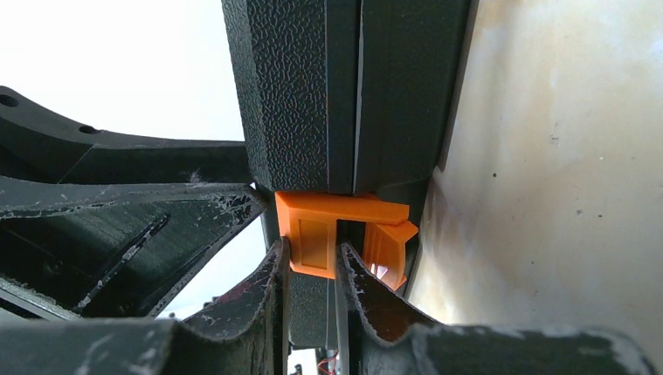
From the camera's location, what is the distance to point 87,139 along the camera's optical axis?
0.16 meters

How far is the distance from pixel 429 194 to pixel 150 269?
0.12m

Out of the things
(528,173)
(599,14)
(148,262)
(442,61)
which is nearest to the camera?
(599,14)

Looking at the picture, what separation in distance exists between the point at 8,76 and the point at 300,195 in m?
0.67

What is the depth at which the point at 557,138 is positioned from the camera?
0.247 feet

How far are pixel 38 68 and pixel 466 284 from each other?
0.70 metres

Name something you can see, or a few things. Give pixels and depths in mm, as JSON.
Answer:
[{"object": "black tool case", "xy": [305, 69], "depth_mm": 104}, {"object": "orange latch", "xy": [341, 212], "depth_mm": 127}, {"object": "pale worktop", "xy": [567, 156], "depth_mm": 73}]

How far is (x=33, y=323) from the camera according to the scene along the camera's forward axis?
0.03 meters

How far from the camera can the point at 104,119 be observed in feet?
2.01

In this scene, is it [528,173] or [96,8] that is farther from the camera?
[96,8]

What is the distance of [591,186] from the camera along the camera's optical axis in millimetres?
68

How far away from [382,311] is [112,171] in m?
0.14

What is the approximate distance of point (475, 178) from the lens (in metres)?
0.11

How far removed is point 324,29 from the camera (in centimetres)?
9.8

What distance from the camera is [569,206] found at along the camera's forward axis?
0.07 metres

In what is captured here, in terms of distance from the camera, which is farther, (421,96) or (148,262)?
(148,262)

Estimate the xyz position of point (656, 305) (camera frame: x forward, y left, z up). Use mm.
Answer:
(57, -49, -18)

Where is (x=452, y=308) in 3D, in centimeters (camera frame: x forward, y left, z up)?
(13.4, -4.3, -4.3)
